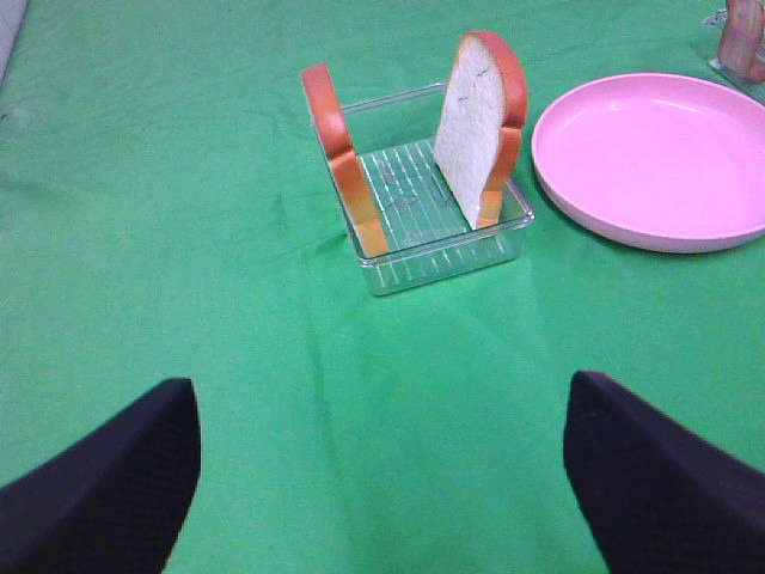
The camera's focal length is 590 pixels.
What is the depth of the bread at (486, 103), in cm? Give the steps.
Physical span ≈ 14.0 cm
Edges: (462, 213), (501, 37)
Span in pixels = √((501 − 462)² + (213 − 37)²) = 180 px
Depth = focal length × physical span ÷ span in pixels = 590 × 14.0 ÷ 180 = 45.9 cm
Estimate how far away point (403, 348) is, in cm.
42.0
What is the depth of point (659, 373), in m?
0.39
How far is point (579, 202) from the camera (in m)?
0.49
